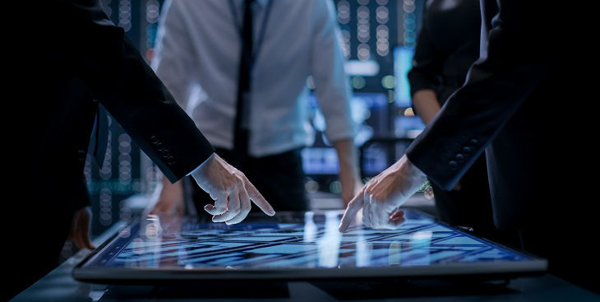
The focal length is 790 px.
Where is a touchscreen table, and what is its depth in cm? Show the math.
Pixel: (297, 249)
Opposite edges: (73, 272), (540, 259)
Size in pixels = √((540 - 73)² + (272 - 259)²) = 467 px
True size ≈ 82.0 cm
Depth = focal length · true size / size in pixels = 790 · 82.0 / 467 = 138.7 cm
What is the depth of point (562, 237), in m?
1.502
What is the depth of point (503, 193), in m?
1.556
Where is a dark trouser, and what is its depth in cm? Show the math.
Pixel: (266, 181)
Opposite edges: (190, 186), (303, 178)
Size in pixels = √((303 - 190)² + (186 - 178)²) = 113 px
True size ≈ 39.3 cm
Depth = focal length · true size / size in pixels = 790 · 39.3 / 113 = 274.8 cm
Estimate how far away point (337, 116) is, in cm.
283.4
